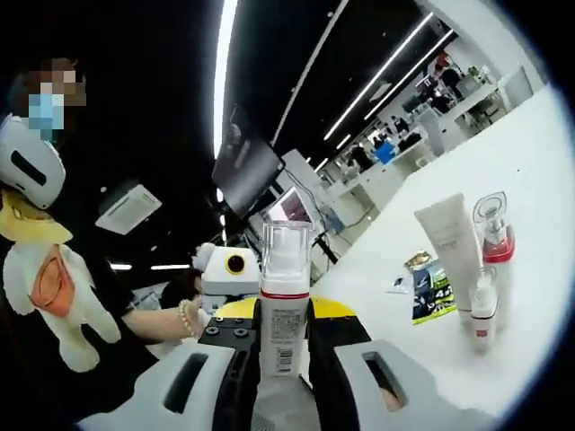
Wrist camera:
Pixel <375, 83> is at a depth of 11.7 ft.
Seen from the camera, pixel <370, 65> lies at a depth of 9.6 ft.
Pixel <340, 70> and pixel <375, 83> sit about 4.9 ft from each other.
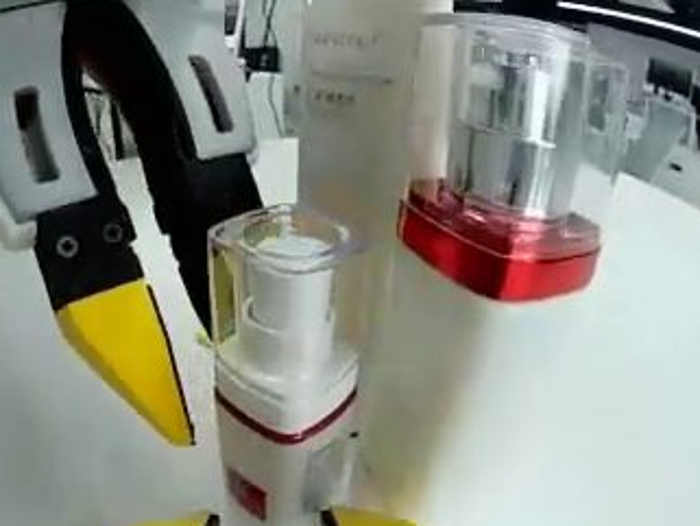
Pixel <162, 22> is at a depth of 0.4 ft.
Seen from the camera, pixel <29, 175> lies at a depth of 0.3 ft.
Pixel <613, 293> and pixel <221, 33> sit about 1.2 ft from each other.
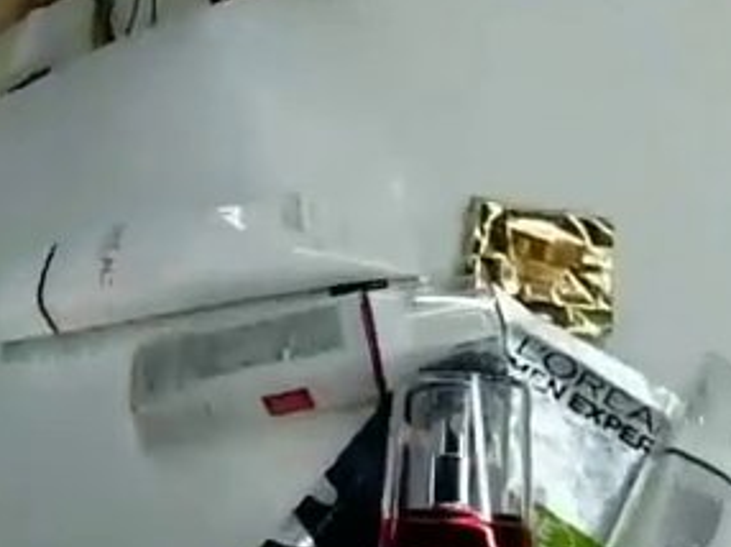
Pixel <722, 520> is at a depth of 0.3 ft.
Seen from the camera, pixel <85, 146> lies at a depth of 1.0 ft.
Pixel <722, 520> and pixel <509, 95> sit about 0.8 ft from each other.
